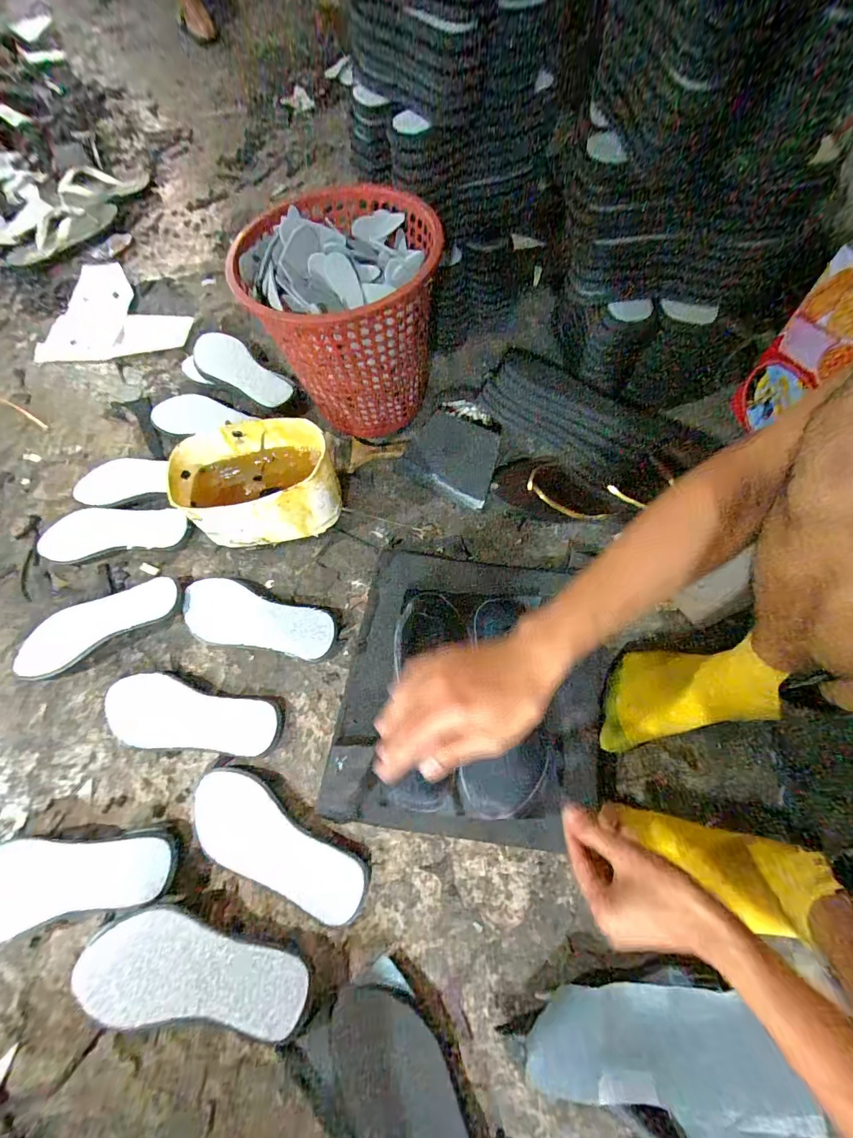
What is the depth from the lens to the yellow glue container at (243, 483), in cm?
60.7
